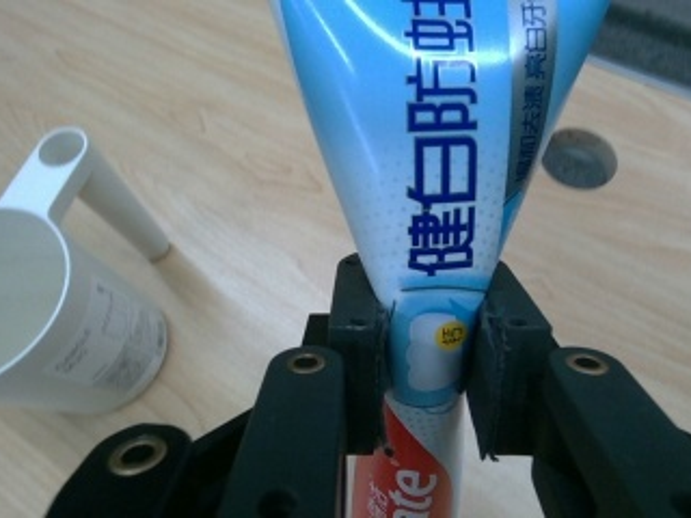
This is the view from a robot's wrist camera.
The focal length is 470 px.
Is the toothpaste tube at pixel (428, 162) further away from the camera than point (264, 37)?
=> Nope
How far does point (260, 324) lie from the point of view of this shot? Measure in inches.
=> About 10.6in from the camera.
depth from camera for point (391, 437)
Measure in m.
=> It's roughly 0.092m from the lens.
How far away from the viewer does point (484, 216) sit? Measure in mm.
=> It's 76mm away.
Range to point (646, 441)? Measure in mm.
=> The camera is 53mm from point (646, 441).
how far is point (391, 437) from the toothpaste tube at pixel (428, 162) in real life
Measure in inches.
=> 2.1in or so.
